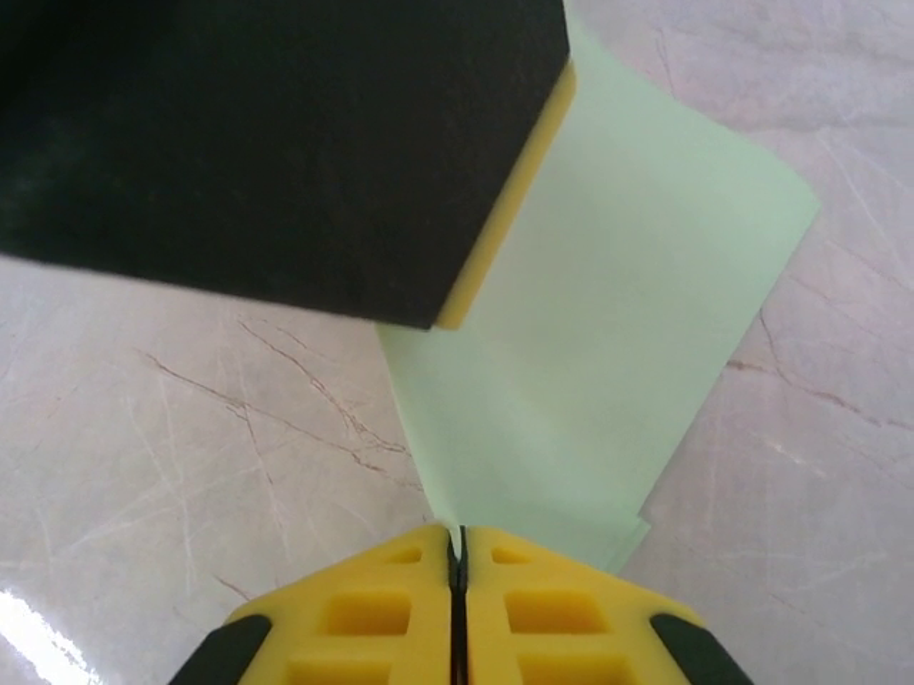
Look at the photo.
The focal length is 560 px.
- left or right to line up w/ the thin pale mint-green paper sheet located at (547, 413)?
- Right
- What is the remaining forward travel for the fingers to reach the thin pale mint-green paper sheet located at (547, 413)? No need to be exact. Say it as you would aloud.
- Four centimetres
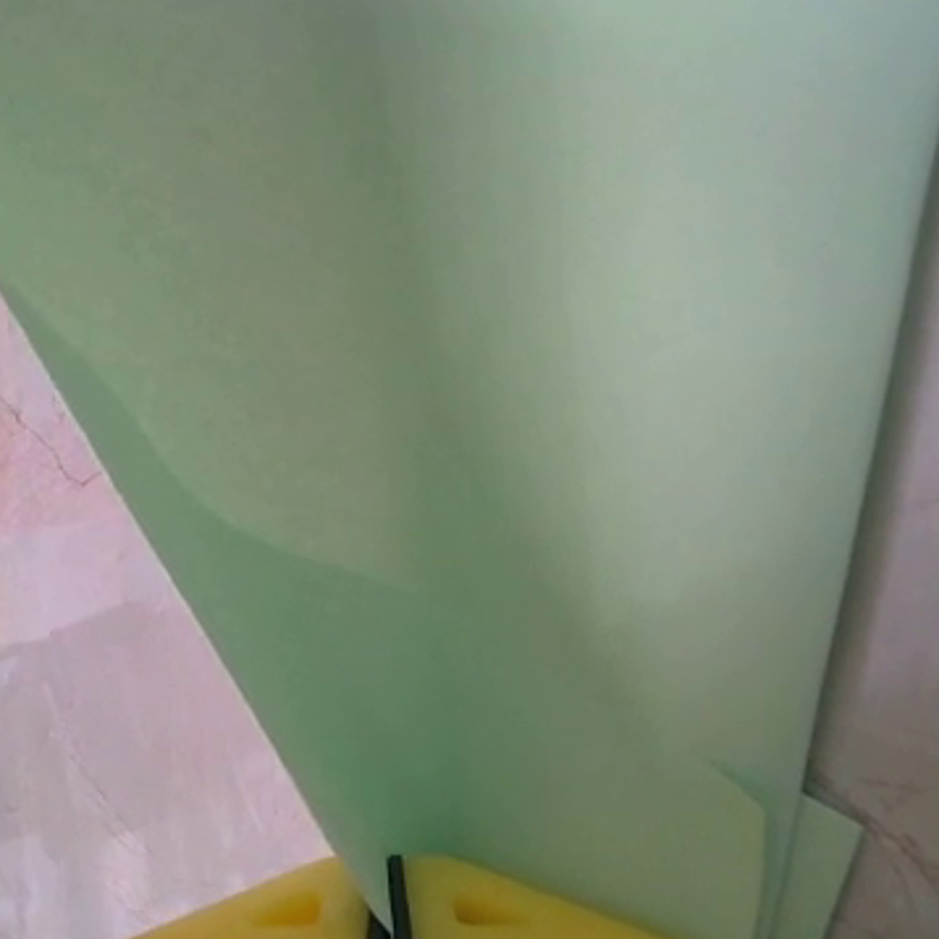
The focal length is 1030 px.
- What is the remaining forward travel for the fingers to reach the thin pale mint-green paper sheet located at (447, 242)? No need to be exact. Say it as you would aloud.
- Two centimetres
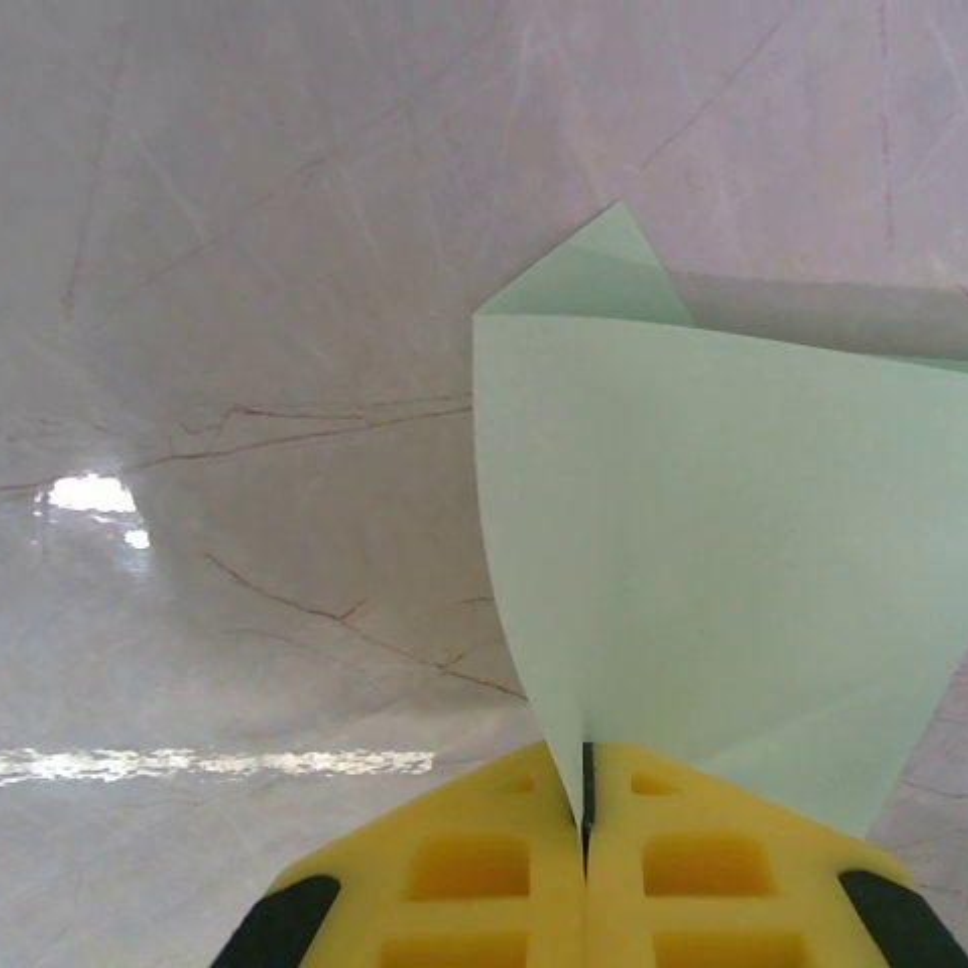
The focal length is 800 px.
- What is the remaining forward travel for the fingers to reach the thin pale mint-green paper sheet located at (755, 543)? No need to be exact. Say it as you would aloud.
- Two centimetres
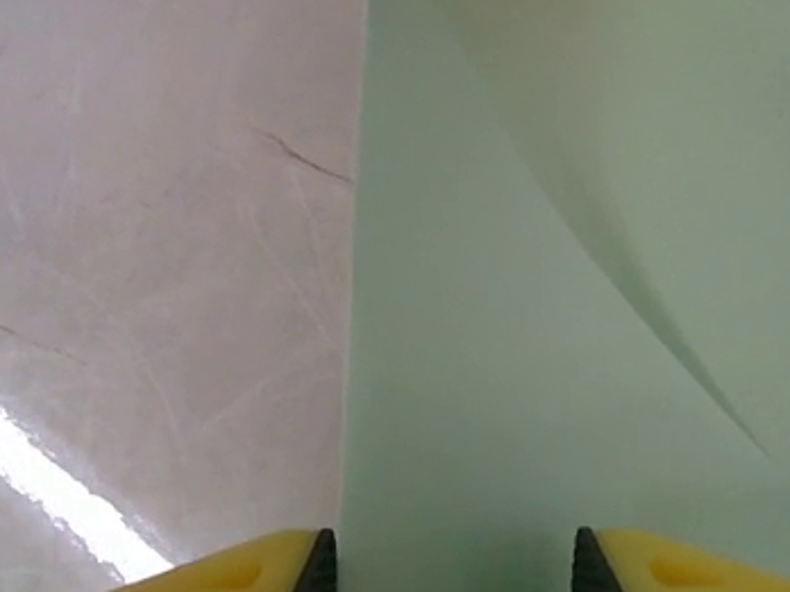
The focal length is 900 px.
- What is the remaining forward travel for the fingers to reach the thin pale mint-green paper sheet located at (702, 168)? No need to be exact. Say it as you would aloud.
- Five centimetres
